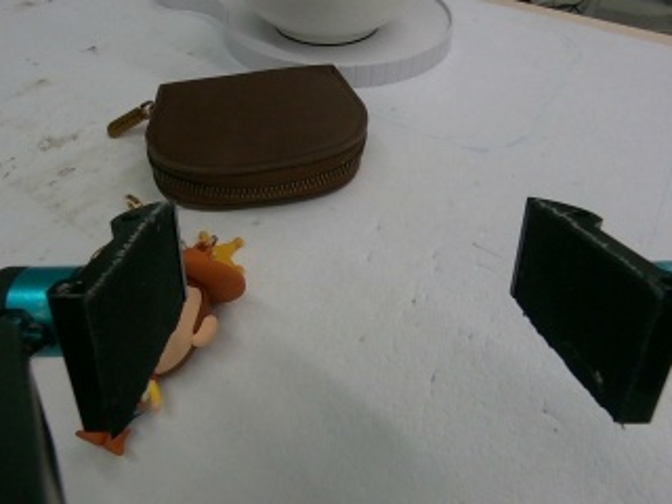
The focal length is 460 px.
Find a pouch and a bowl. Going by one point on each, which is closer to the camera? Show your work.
Pouch: pixel (255, 135), depth ~ 20.8 cm
Bowl: pixel (318, 22), depth ~ 27.4 cm
Comparison: 20.8 < 27.4
Closer: pouch
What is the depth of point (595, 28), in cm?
34.4
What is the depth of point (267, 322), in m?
0.175
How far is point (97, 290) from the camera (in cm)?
7.3
